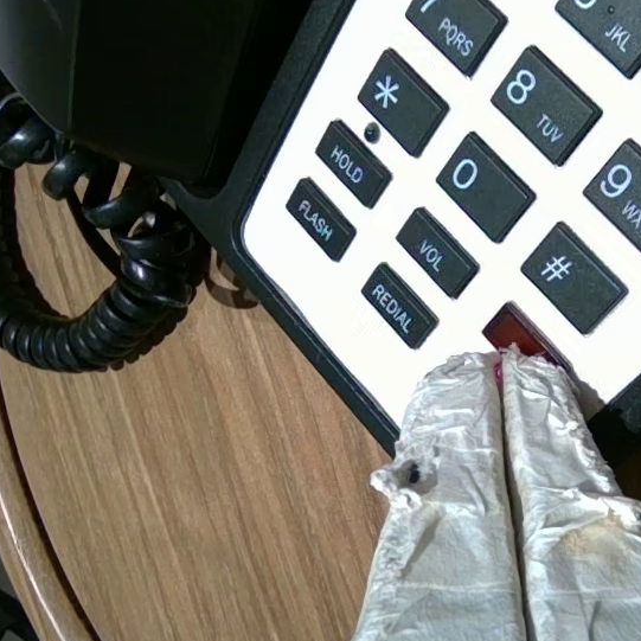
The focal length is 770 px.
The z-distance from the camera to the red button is 125 mm.
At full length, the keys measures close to 15 mm.
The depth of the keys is 110 mm.
